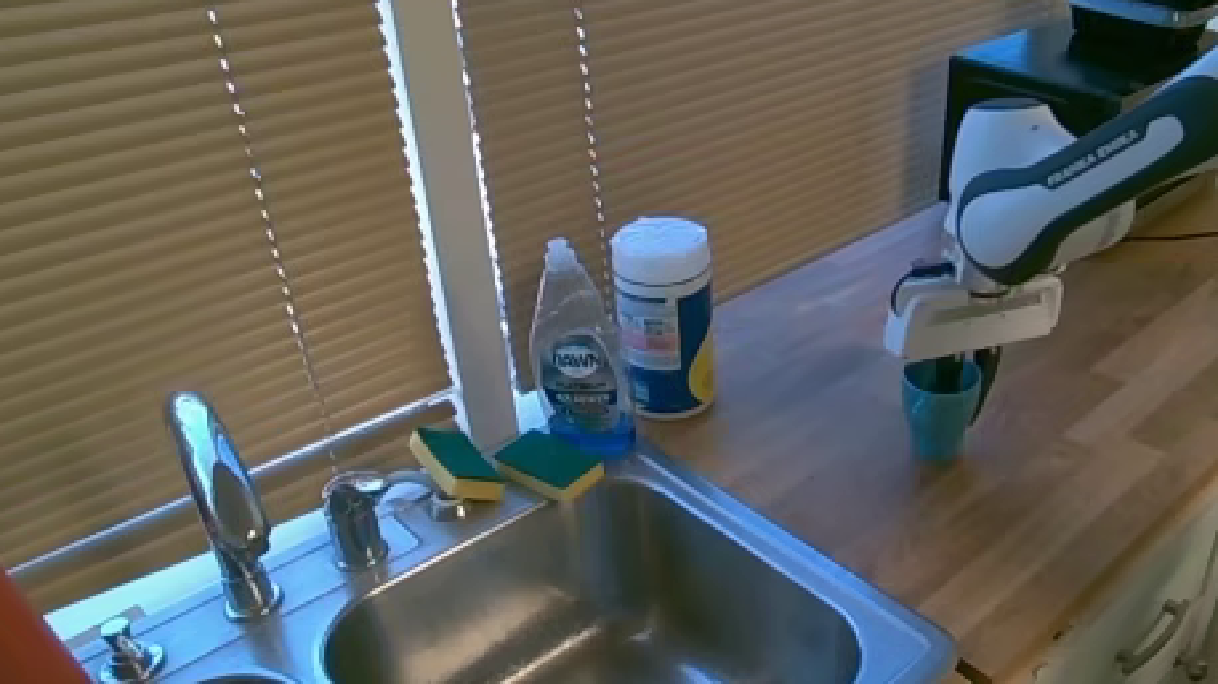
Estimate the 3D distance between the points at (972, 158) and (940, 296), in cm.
13.7
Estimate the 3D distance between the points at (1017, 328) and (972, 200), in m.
0.245
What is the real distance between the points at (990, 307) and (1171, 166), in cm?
31.5
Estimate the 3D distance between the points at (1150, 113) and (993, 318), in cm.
33.3
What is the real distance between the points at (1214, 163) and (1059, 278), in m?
0.309
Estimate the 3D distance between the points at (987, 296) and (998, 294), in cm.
1.2
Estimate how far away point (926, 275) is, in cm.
104.3
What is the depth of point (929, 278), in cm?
104.9
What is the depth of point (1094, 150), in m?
0.822
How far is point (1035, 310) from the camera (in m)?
1.107
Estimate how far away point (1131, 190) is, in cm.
81.3
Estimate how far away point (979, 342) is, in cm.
109.3
